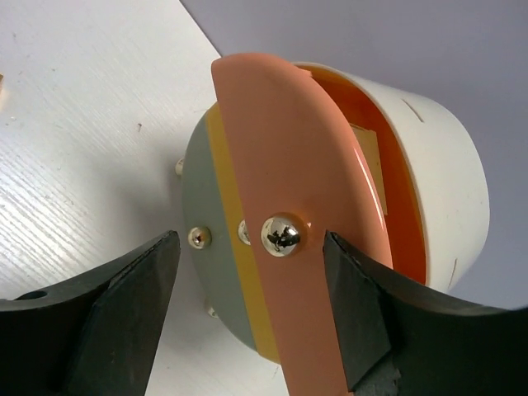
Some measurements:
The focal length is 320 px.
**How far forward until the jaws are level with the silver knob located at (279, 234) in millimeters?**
5 mm

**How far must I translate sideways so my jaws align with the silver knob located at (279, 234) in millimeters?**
right 13 mm

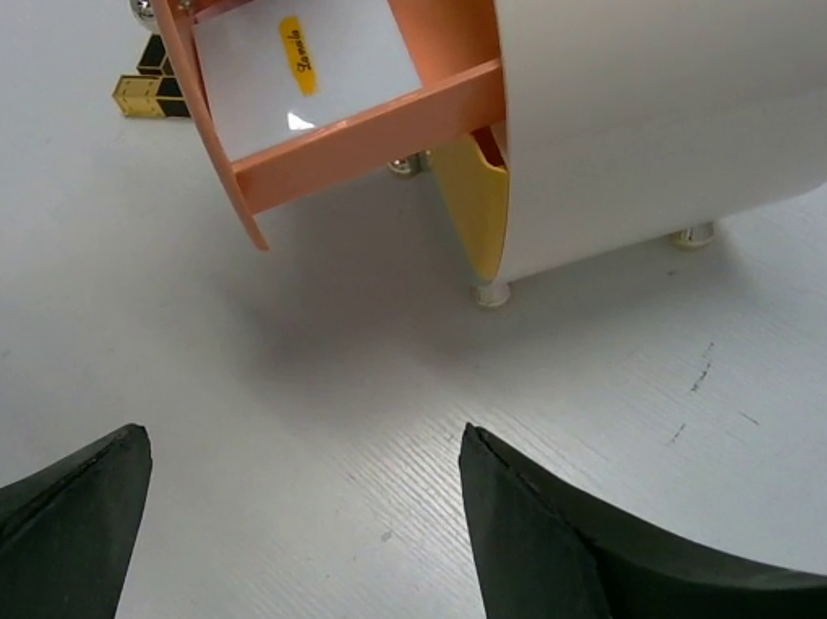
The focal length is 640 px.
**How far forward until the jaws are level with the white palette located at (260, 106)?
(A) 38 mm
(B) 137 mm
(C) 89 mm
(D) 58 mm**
B

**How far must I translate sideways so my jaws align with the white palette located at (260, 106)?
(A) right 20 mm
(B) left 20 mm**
B

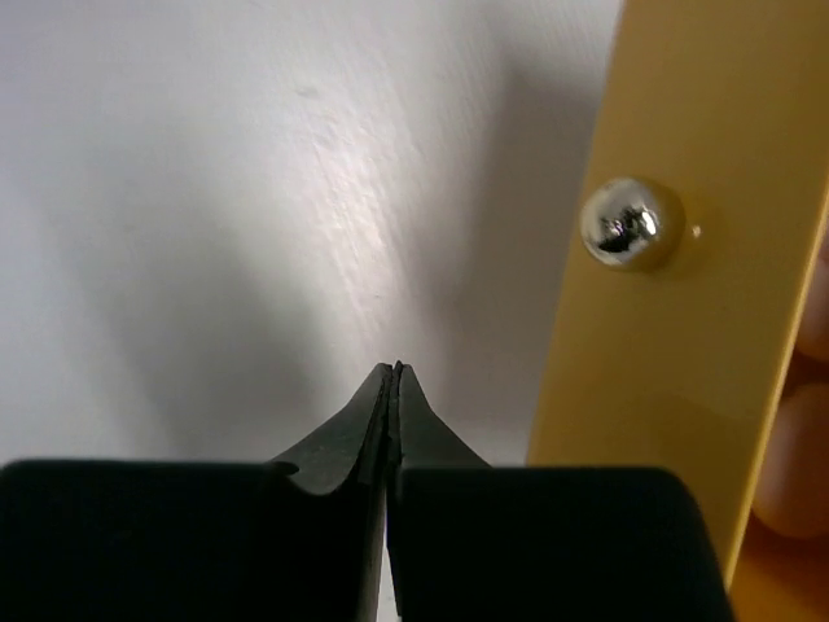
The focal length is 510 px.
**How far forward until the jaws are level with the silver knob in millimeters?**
10 mm

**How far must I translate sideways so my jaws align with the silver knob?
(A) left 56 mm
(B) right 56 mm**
B

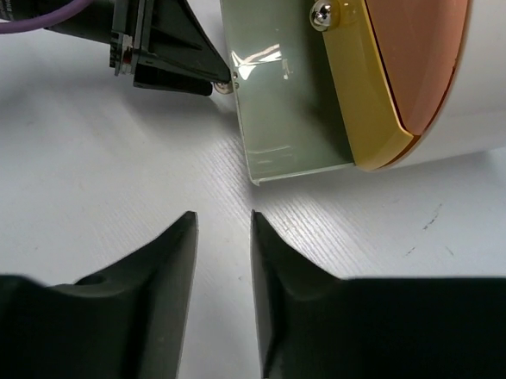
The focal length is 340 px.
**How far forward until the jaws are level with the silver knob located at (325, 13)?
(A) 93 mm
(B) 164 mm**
B

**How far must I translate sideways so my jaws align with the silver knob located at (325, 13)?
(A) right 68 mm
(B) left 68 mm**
A

